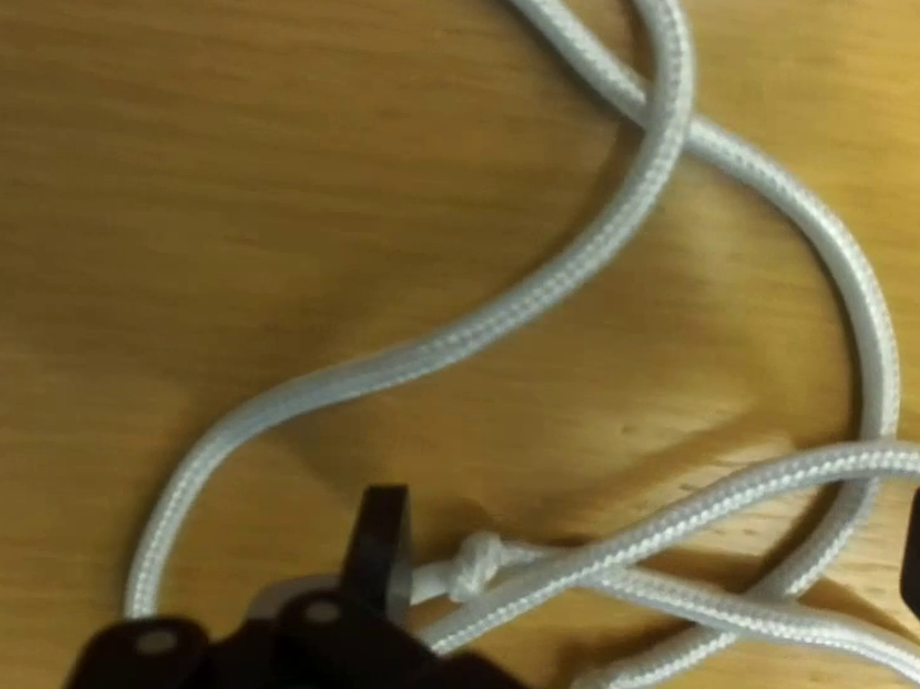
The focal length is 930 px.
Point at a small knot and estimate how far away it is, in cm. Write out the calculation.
Position in the image: (479, 557)
Edges: (451, 600), (495, 534)
Size in the image = sqrt((495 - 451)^2 + (600 - 534)^2) = 79 px
Physical size ≈ 1.5 cm
Distance from the camera = focal length * physical size / size in the image = 930 * 1.5 / 79 = 17.7 cm
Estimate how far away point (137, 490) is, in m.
0.175
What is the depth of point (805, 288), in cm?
16.6
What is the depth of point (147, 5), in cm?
14.7
